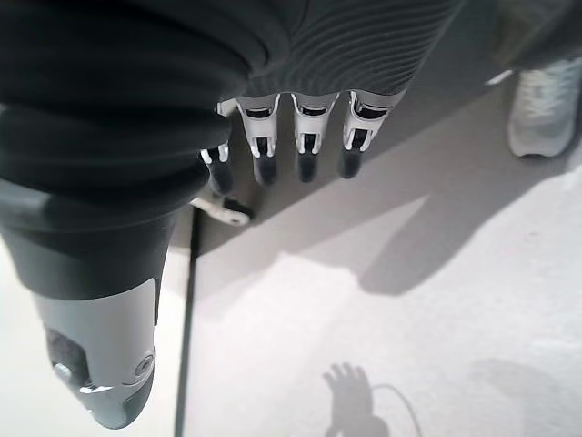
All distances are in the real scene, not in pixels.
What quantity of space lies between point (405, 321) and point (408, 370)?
0.274 ft

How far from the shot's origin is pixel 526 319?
1.392 ft

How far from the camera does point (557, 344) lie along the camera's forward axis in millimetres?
393

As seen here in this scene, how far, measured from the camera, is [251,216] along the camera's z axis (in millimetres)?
966

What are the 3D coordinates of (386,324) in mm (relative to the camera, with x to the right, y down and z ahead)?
(200, 204, 559)

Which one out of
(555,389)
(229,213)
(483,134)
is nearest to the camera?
(555,389)

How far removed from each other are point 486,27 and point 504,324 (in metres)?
0.607

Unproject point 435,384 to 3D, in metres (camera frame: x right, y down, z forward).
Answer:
(0.253, 0.275, 0.476)

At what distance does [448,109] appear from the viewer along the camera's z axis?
604 mm

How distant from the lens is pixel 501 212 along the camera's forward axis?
1.596 feet

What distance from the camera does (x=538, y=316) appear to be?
41.5 cm

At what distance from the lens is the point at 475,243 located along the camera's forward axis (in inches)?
19.66

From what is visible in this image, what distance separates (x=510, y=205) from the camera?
48.0 centimetres

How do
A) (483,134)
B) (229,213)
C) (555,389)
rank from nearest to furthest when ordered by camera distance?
(555,389)
(483,134)
(229,213)

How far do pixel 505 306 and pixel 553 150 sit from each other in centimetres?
25.3

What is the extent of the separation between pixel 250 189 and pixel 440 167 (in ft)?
2.095

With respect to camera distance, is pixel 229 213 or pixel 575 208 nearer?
pixel 575 208

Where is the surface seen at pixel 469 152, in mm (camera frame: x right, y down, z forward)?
(362, -137, 550)

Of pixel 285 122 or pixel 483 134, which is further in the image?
pixel 285 122

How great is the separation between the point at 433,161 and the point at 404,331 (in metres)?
0.354

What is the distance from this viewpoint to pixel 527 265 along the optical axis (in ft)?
1.448

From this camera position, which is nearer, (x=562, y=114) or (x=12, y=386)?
(x=562, y=114)

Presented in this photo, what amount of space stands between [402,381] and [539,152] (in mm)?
447
